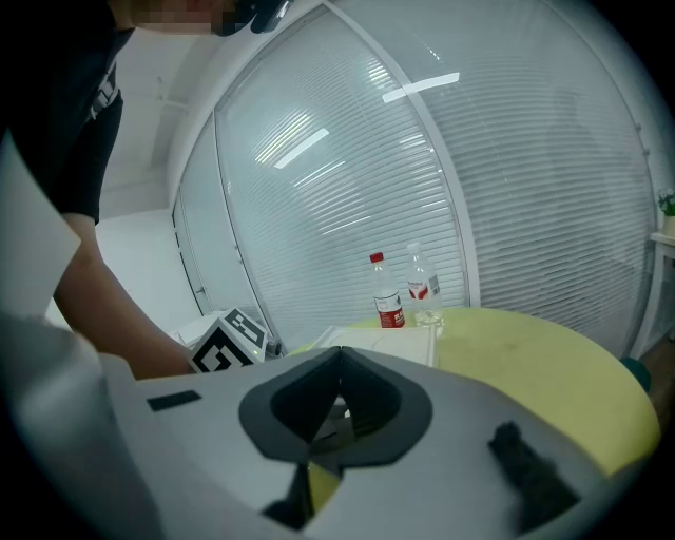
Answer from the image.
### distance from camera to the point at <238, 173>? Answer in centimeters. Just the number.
77.8

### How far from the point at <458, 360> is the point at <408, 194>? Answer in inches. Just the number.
18.5

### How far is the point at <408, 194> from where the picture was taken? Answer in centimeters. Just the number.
45.0

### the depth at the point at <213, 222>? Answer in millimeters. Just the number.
1033

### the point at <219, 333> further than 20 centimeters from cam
No.

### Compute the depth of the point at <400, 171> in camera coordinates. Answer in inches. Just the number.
17.2

